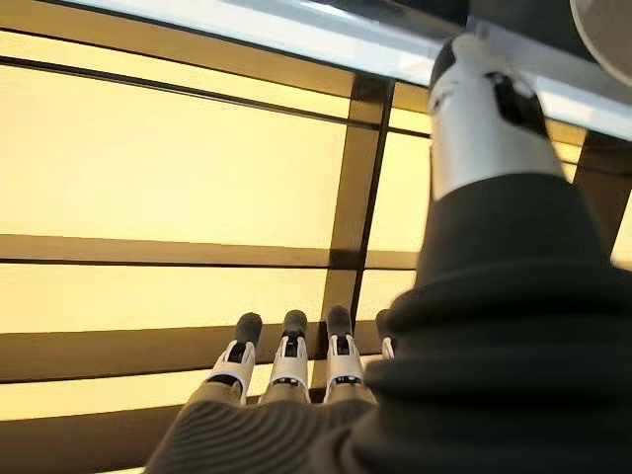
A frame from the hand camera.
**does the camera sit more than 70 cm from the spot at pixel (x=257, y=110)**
No.

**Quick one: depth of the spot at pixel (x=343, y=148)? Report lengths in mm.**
It's about 425 mm away.

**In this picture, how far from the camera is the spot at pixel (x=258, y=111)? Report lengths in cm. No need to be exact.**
38 cm.

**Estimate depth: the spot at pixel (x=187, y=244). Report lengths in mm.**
Its depth is about 399 mm.

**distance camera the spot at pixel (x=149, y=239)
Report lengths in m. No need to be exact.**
Looks like 0.38 m.

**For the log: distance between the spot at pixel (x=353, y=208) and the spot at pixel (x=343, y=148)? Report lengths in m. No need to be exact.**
That's roughly 0.09 m.

